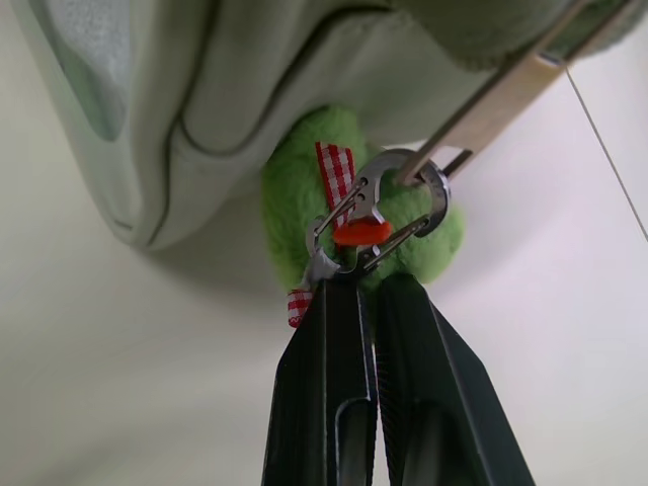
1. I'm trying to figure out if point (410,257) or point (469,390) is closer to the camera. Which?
Point (469,390)
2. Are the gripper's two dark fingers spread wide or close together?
Close together
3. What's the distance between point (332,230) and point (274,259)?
1.8 centimeters
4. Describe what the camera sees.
Dark gripper fingers reach toward a metal clip that hangs from a shiny metal bar. Behind the clip is a fuzzy green plush item with a red and white checked ribbon and a small orange-red piece. A pale, curved object fills the upper left, and the background is a plain whitish surface.
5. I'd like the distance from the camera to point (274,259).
9.7 centimeters
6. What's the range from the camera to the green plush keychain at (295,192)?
9.0 centimeters
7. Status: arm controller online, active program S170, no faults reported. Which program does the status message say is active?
The active program is S170.
